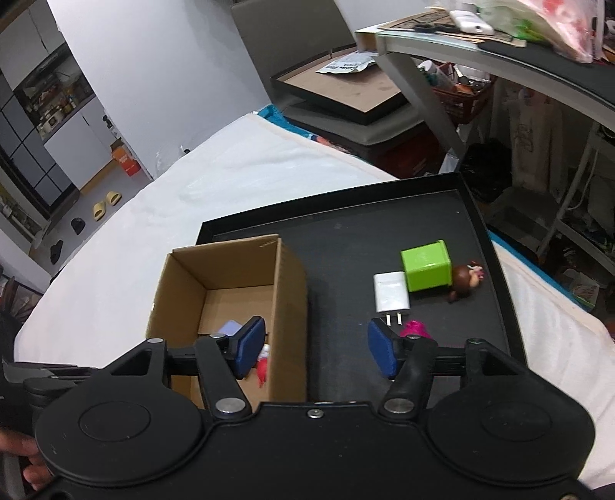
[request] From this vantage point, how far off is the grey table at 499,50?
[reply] 7.6 in
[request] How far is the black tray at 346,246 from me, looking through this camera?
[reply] 15.0 in
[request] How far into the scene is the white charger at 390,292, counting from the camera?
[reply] 12.2 in
